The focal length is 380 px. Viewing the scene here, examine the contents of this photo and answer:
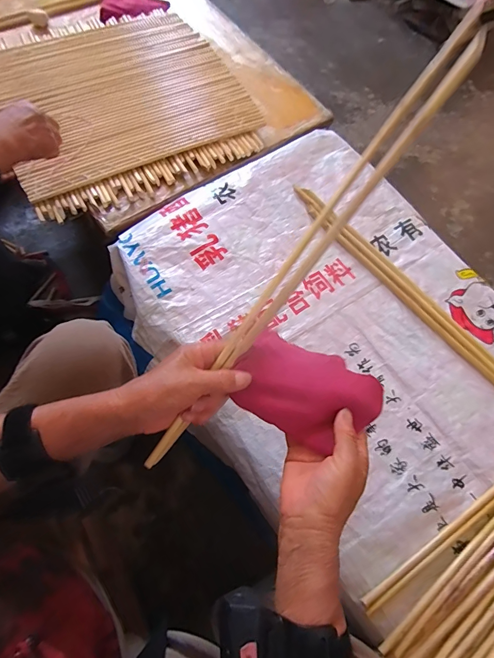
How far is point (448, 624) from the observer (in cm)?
40.2

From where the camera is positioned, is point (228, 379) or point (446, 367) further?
point (446, 367)

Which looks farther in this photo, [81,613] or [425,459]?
[425,459]

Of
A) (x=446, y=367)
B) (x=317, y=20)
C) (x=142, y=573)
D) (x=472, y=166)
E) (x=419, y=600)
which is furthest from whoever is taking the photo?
(x=317, y=20)

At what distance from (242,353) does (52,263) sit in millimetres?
725

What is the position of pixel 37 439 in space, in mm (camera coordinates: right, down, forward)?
(-167, 88, 288)

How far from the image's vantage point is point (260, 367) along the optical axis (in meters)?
0.353

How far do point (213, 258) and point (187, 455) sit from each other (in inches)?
15.98

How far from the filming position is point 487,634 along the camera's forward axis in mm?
398

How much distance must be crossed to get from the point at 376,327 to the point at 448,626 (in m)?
0.367

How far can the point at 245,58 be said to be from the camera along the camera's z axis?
0.868 meters

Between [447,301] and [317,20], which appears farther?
[317,20]

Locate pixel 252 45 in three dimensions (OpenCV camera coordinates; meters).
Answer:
(0.009, -0.635, 0.891)

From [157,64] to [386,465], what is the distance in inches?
34.17

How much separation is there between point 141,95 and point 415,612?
36.87 inches

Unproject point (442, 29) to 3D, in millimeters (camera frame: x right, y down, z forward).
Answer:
(597, -915, 1241)

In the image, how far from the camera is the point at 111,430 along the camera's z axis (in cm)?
31.2

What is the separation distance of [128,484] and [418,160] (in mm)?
1134

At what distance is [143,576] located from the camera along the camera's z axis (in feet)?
2.003

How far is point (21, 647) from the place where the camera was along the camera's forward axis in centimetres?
22.7

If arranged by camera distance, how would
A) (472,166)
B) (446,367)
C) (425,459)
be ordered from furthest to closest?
1. (472,166)
2. (446,367)
3. (425,459)

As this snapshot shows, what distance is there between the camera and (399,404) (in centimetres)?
52.4

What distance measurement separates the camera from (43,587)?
319mm
